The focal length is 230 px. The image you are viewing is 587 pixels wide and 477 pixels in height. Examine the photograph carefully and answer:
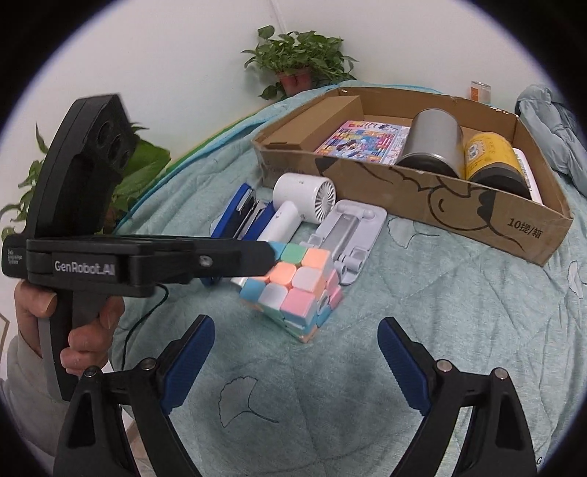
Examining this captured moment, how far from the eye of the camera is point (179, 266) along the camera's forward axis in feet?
0.301

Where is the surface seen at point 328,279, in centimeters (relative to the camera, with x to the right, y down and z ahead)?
(2.6, 1.9, 16.8)

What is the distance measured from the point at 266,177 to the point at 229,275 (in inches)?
9.90

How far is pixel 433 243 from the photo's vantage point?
0.206 m

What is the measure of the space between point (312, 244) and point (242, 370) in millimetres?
139

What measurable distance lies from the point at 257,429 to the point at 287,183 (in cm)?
25.1

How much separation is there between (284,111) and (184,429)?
2.426ft

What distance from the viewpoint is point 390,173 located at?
202 millimetres

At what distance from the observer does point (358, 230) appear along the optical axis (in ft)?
0.758

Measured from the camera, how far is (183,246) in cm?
9.6

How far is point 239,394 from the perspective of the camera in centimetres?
16.2

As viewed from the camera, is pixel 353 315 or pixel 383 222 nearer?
pixel 353 315

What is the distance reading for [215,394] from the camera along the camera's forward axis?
6.50 inches

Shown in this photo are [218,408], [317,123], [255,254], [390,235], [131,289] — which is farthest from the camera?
[317,123]

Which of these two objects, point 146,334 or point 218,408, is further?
point 146,334

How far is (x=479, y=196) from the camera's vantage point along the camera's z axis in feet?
0.500

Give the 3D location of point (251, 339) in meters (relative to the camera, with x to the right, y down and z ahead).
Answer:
(-0.040, 0.080, 0.197)

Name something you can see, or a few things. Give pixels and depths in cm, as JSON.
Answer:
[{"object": "potted plant", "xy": [301, 59], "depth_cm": 58.7}]
